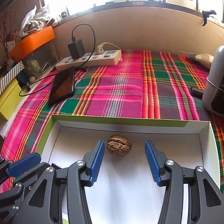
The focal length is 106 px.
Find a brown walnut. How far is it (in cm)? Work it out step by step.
Location: (119, 145)
Opposite edges: (107, 142), (131, 149)
Apparent size = sqrt((131 - 107)^2 + (149 - 142)^2) = 25 px
Physical size: about 3.0 cm
Distance from the camera = focal length * physical size / apparent size = 106 * 3.0 / 25 = 12.7 cm
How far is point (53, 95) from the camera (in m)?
0.221
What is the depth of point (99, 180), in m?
0.116
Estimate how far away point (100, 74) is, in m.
0.260
